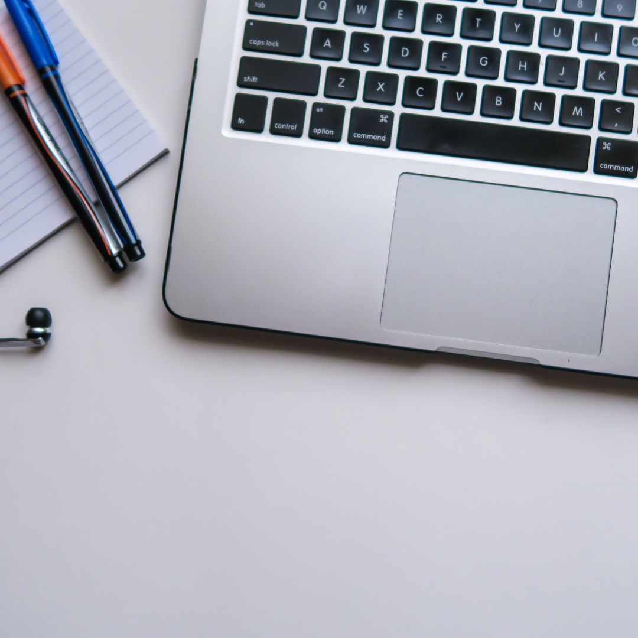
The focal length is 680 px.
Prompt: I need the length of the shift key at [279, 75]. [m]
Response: About 0.039 metres

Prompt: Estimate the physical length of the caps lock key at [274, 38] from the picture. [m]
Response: About 0.030 metres

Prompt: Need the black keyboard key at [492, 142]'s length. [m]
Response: About 0.093 metres

